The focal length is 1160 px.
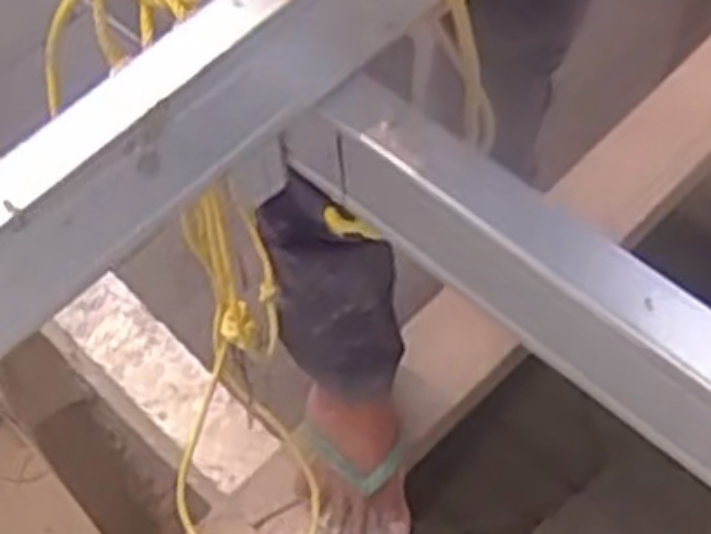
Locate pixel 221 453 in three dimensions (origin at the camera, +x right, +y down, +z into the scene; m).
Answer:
(-0.161, 0.223, 1.378)

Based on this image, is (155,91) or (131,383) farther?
(131,383)

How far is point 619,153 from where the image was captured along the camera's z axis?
1461 millimetres

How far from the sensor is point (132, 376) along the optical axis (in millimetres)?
1436

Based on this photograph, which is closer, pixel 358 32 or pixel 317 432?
pixel 358 32

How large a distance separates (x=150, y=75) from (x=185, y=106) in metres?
0.025

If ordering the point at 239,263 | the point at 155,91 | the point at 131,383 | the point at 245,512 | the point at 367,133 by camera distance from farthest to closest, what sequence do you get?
the point at 131,383 → the point at 245,512 → the point at 239,263 → the point at 367,133 → the point at 155,91

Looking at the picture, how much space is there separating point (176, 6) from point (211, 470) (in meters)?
0.825

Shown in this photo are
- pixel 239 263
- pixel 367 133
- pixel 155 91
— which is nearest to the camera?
pixel 155 91

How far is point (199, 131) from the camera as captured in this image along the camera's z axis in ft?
1.875

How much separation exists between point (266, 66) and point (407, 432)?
0.781 m

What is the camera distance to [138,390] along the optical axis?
1.430 metres

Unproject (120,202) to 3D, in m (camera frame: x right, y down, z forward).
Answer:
(-0.112, -0.031, 0.554)

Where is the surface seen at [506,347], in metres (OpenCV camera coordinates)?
(0.178, 0.095, 1.374)

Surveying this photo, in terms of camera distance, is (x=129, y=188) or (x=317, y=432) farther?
(x=317, y=432)

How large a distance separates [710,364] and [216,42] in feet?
0.888

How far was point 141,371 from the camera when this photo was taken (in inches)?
56.52

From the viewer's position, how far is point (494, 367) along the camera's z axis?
1370mm

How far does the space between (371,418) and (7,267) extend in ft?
2.519

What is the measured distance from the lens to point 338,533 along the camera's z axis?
1261 millimetres

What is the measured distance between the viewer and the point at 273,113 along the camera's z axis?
60.9cm

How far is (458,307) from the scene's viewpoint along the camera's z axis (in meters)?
1.368

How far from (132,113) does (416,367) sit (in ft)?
2.776
